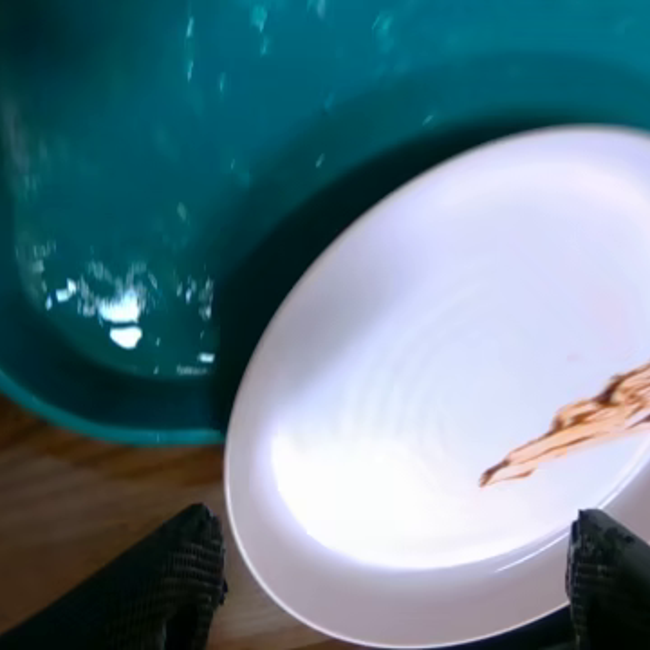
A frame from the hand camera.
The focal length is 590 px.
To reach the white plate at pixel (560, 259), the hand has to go right.
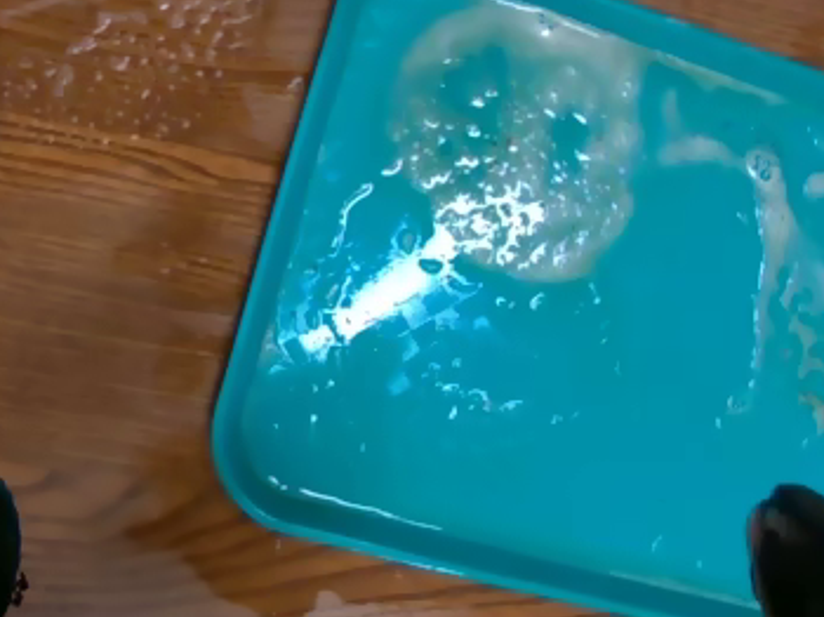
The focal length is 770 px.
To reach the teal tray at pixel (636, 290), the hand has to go right.
